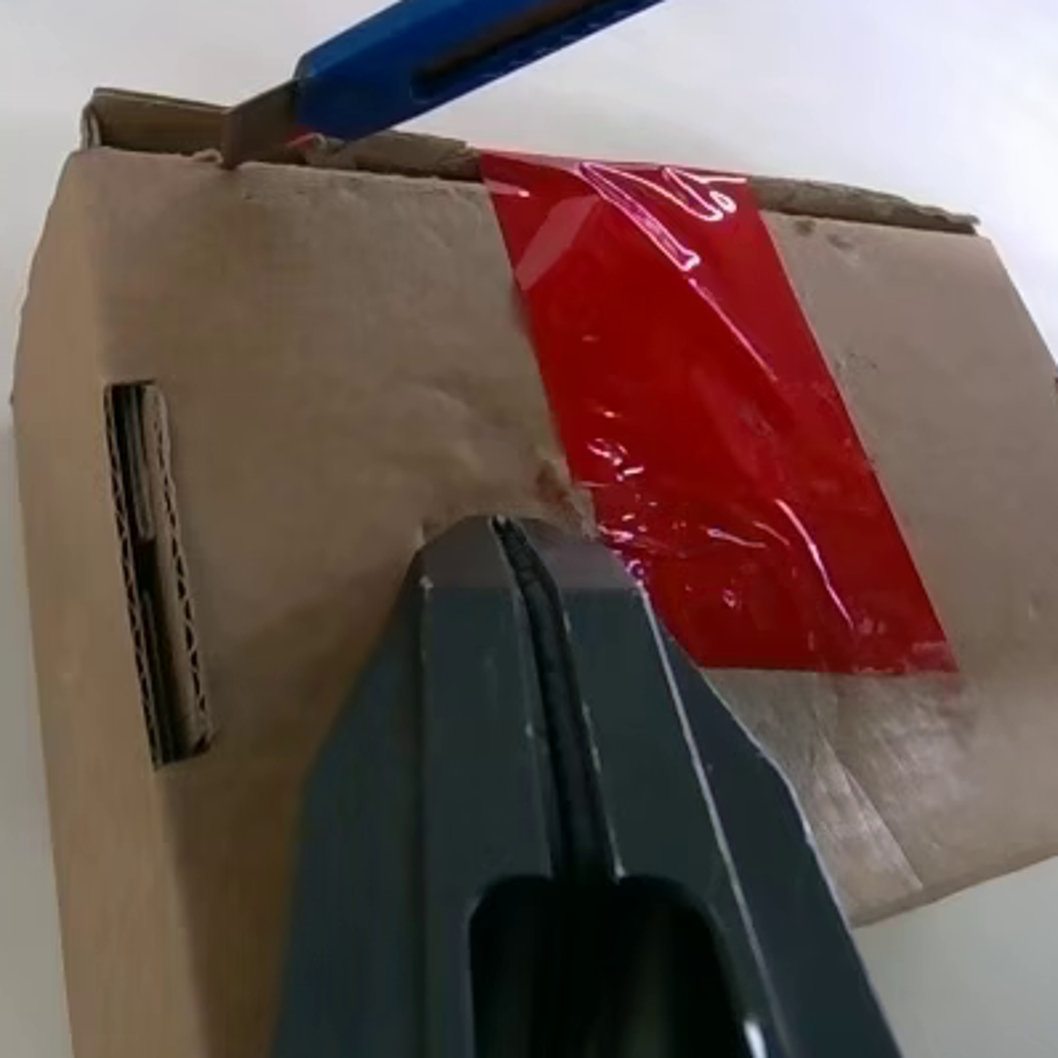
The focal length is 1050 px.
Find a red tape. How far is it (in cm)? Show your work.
Position in the image: (708, 431)
Edges: (589, 164), (808, 668)
Size in the image = √((808 - 589)² + (668 - 164)²) = 550 px
True size ≈ 6.9 cm
Distance from the camera = focal length × true size / size in the image = 1050 × 6.9 / 550 = 13.2 cm
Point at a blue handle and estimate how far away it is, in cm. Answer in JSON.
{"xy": [400, 62], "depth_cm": 10.2}
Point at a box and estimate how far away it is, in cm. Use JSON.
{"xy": [277, 378], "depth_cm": 10.4}
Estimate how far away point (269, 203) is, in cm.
11.3
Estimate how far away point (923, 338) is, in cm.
14.8
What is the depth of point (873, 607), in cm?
12.1
